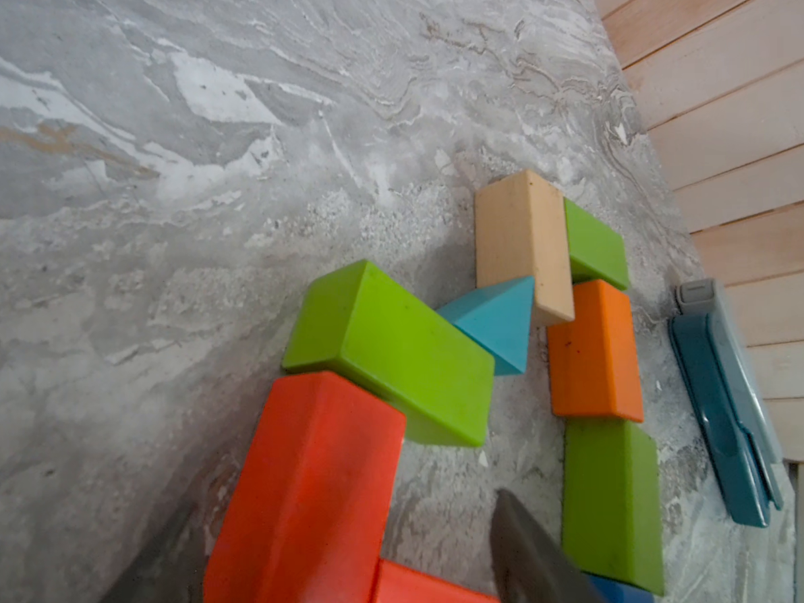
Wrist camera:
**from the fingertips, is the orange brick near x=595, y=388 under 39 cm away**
yes

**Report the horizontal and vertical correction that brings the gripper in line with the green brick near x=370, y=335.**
right: 0.6 cm / up: 1.6 cm

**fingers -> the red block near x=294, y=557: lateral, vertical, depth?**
left: 1.1 cm / down: 1.0 cm / back: 0.3 cm

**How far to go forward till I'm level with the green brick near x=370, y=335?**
approx. 3.7 cm

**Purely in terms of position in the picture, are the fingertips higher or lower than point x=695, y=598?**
higher

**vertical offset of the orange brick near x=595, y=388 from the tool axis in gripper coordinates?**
down: 5.6 cm

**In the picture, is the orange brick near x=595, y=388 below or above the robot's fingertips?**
above

